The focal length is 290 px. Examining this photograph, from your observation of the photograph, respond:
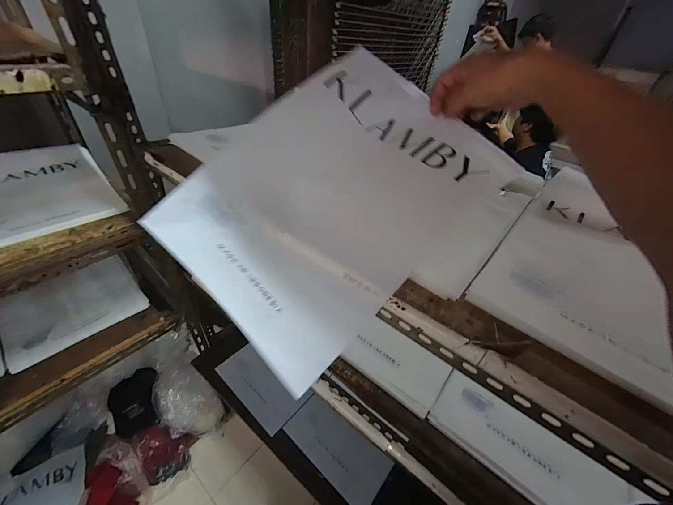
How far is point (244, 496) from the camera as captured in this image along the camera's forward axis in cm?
112.0

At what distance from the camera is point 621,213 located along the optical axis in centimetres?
24.1

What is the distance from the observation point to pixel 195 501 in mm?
1099

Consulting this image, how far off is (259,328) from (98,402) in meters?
1.369

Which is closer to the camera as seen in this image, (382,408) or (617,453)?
(617,453)

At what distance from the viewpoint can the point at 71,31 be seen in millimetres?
450

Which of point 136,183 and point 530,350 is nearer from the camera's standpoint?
point 530,350

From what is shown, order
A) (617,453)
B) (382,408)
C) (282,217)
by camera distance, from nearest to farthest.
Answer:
(617,453), (282,217), (382,408)

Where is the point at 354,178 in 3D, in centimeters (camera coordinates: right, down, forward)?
(2.4, -9.9, 38.3)

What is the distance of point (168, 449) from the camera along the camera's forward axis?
1.143 m

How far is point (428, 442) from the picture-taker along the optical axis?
20.65 inches

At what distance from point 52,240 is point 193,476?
105.6 cm

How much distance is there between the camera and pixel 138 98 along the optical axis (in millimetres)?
1089

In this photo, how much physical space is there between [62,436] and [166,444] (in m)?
0.425

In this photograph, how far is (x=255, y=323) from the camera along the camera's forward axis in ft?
1.169

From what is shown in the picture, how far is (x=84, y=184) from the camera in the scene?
31.75 inches

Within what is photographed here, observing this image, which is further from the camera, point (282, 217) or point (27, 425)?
point (27, 425)

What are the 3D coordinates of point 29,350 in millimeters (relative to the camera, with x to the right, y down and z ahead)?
(-799, 255, 745)

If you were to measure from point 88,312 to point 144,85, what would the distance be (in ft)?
2.780

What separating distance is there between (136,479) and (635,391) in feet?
4.911

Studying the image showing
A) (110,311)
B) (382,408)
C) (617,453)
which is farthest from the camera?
(110,311)

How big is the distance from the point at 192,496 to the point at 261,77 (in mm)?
1912

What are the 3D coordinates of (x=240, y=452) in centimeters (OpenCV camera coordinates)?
(-40.2, 83.5, 119.4)
